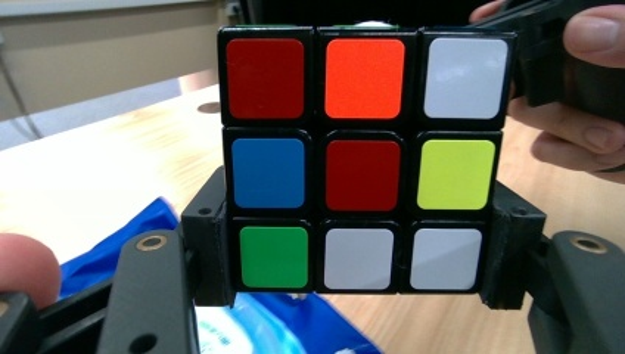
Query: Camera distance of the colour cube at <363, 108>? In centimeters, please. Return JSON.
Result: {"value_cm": 7.1}
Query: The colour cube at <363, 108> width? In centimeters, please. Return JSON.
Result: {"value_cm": 6.3}
